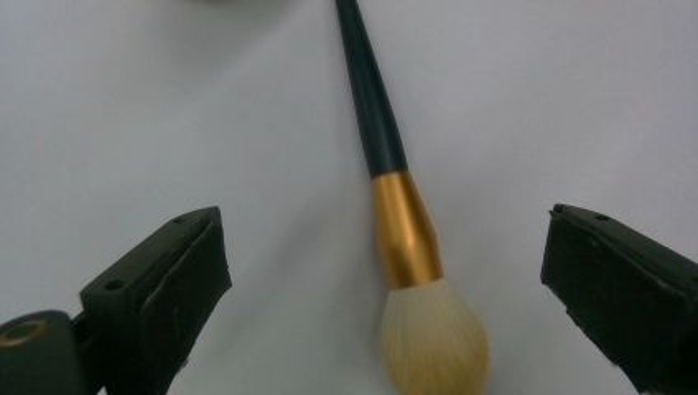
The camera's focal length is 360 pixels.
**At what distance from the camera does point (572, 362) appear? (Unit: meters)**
about 0.168 m

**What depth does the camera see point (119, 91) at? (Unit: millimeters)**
about 156 mm

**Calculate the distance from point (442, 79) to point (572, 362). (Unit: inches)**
about 5.9 in

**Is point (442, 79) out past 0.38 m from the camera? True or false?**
false

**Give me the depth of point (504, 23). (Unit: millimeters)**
about 178 mm

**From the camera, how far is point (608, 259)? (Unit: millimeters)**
about 72 mm

